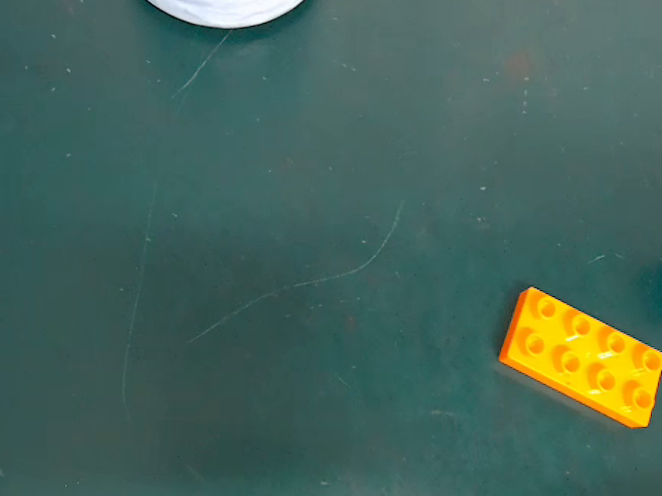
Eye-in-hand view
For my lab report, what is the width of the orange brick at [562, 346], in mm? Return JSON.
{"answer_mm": 33}
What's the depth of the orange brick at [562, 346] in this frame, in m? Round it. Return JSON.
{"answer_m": 0.21}
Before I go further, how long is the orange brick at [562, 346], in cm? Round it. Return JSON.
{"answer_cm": 6}
